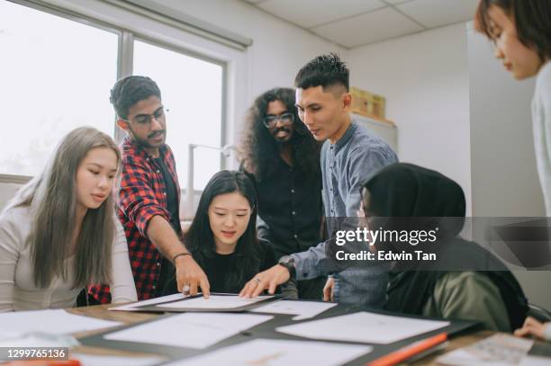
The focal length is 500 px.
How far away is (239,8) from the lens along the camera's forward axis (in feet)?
10.5

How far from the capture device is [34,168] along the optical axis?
2287 mm

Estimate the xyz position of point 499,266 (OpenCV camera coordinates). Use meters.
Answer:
(0.38, 0.14, 0.85)

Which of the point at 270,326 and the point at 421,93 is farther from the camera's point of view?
the point at 421,93

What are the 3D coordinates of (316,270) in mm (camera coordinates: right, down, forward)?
(98, 209, 1191)

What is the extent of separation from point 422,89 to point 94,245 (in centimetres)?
294

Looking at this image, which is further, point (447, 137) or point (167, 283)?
point (447, 137)

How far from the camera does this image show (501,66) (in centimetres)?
97

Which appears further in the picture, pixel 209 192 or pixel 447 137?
pixel 447 137

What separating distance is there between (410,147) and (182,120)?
5.70ft

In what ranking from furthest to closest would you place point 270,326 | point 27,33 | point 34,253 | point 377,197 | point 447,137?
point 447,137 > point 27,33 > point 34,253 > point 377,197 > point 270,326

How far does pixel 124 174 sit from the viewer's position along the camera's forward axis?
4.84 ft

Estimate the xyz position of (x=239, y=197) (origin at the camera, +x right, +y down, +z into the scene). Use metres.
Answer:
(-0.11, 0.04, 1.53)

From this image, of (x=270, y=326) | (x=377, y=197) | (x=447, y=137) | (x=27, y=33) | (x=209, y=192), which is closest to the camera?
(x=270, y=326)

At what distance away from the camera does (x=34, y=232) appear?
1236 millimetres

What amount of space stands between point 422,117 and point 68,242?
2.92m

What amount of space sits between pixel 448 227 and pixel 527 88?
0.27 meters

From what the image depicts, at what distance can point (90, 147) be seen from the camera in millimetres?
1329

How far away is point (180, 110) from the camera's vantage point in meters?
2.64

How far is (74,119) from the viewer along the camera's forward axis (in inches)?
94.0

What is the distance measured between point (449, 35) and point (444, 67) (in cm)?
22

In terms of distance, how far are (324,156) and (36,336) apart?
90 cm

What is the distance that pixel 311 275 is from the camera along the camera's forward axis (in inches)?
46.8
